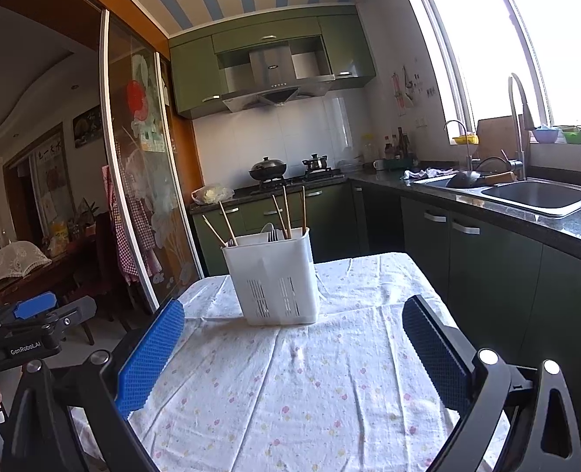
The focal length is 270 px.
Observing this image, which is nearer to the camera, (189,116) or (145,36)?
(145,36)

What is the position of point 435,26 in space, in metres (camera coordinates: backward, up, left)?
(-1.156, 1.346, -0.944)

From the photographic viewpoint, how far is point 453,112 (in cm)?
134.1

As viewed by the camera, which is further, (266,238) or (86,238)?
(86,238)

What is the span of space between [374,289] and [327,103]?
7.604 ft

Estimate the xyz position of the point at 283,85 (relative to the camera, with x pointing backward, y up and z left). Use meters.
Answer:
(-1.873, 1.172, 0.058)

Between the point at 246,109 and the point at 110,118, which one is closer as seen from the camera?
the point at 110,118

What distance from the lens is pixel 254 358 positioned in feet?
1.256

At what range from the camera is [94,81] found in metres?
2.066

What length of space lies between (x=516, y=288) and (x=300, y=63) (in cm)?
255.0

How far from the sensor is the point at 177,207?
1.859 metres

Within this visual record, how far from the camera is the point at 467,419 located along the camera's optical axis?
4.4 centimetres

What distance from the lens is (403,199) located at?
3.650 ft

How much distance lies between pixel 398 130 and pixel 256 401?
2.156 metres

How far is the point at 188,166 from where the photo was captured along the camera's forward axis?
2200 mm

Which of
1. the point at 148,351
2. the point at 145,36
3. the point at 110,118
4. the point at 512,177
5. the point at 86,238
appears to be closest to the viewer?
the point at 148,351

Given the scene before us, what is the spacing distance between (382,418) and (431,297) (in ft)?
0.848

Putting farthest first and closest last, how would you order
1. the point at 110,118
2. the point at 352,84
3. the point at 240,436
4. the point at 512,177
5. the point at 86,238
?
1. the point at 352,84
2. the point at 86,238
3. the point at 110,118
4. the point at 512,177
5. the point at 240,436

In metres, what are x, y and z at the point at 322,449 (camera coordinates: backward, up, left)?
(-0.210, -0.219, -0.032)

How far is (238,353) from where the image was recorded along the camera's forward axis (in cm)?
40.0

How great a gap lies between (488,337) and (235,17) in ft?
8.817

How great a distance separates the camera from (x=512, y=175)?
0.668 metres

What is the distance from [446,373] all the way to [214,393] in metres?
0.336
